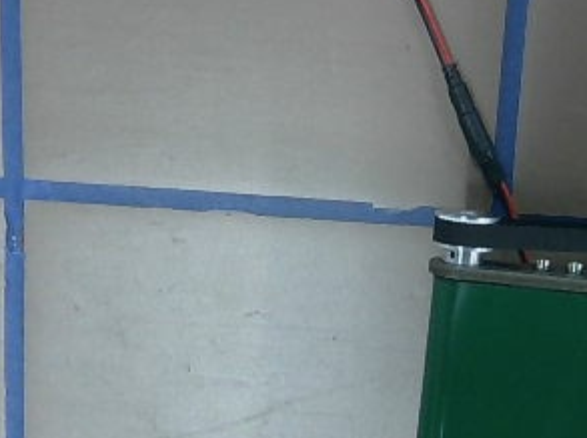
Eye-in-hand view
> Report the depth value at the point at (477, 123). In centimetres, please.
43 cm
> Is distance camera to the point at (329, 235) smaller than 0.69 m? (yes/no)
Yes
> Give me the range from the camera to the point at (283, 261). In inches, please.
18 in
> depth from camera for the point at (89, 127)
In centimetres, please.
46 cm
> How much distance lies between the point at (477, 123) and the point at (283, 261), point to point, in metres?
0.12 m
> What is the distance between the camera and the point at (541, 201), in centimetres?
44 cm
